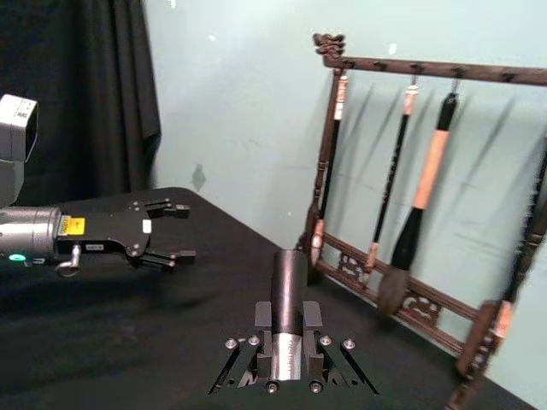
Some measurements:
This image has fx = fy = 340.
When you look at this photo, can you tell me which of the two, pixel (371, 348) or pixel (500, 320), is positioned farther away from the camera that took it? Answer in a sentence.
In terms of distance to the camera, between pixel (371, 348) and pixel (500, 320) the larger belongs to pixel (371, 348).
